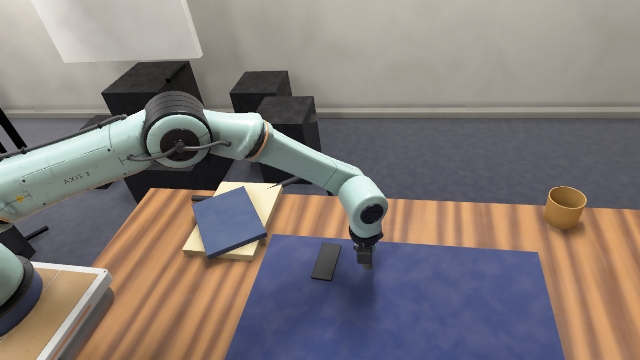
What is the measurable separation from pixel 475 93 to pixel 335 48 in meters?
0.964

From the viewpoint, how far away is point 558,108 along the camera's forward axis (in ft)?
8.628

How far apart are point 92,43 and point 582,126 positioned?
2.965 metres

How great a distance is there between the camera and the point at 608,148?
2.364 metres

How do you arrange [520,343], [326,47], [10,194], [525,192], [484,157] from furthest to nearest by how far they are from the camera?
1. [326,47]
2. [484,157]
3. [525,192]
4. [520,343]
5. [10,194]

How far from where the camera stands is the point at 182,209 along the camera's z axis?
124.8 cm

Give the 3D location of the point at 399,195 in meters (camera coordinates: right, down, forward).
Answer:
(0.436, 0.085, 2.269)

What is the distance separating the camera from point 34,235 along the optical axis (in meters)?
2.348

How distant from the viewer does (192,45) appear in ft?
7.385

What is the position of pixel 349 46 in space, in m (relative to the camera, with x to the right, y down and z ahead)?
(0.191, -0.864, 2.676)

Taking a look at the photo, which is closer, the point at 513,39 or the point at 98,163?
the point at 98,163

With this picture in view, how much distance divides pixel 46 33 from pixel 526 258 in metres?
3.521

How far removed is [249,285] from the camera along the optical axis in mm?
998

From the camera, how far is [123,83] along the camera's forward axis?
265.9 cm

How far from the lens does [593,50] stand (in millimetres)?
2403

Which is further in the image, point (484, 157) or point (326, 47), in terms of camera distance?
point (326, 47)

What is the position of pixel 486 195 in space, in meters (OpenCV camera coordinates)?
(0.881, 0.082, 2.189)

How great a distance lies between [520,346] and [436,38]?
213.4 centimetres

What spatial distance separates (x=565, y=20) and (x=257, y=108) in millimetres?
1849

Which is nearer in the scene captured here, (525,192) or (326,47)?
(525,192)

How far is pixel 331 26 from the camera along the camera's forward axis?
261.6 cm

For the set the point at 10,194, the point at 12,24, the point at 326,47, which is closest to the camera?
the point at 10,194

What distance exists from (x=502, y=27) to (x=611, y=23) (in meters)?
0.564
